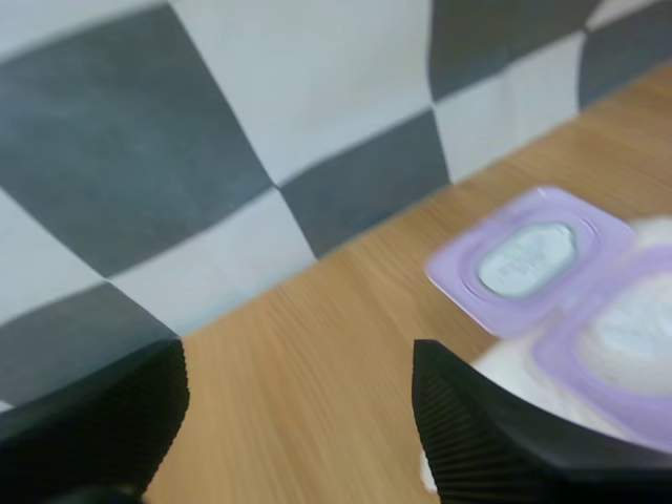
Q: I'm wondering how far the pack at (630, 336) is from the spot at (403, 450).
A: The distance is about 14.5 cm.
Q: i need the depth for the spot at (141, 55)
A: Somewhere near 25.0 cm.
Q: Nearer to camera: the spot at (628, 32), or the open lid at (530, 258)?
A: The open lid at (530, 258), I think.
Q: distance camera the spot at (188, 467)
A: Roughly 29.2 cm from the viewpoint.
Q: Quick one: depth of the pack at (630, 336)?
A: Depth: 18.7 cm.
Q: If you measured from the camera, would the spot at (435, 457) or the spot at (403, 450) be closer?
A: The spot at (435, 457), it seems.
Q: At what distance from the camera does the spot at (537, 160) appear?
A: Maybe 39.3 cm.
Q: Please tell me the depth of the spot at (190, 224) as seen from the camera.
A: 32.7 cm from the camera.
